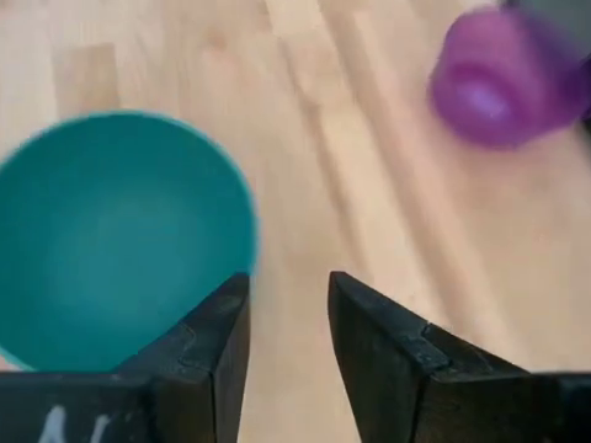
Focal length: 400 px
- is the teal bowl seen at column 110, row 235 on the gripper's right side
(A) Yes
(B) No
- B
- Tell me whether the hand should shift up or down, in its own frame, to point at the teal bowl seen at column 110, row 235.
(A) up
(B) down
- B
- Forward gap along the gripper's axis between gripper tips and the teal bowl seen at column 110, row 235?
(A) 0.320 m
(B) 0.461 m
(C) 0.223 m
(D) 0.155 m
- D
